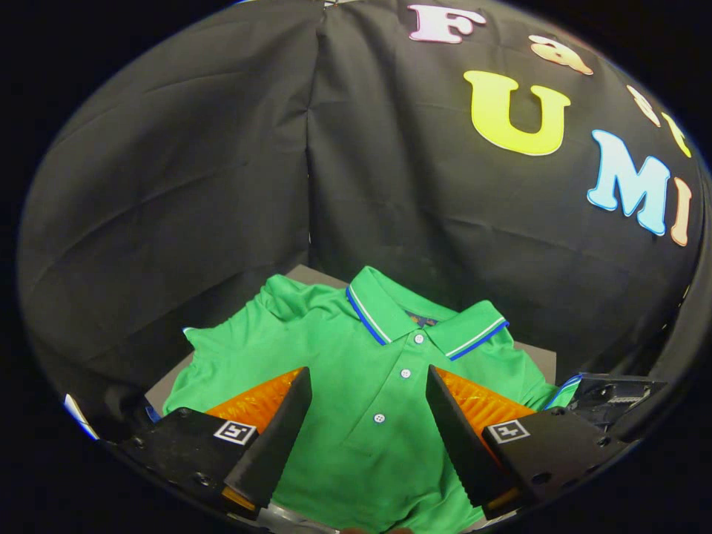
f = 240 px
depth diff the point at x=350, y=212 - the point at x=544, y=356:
57 centimeters.
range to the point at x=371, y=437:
13 centimeters.
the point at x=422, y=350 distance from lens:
20 centimeters.
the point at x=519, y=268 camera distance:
65 centimeters.
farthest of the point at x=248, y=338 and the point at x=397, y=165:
The point at x=397, y=165.
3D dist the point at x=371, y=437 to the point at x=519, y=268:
74 centimeters.
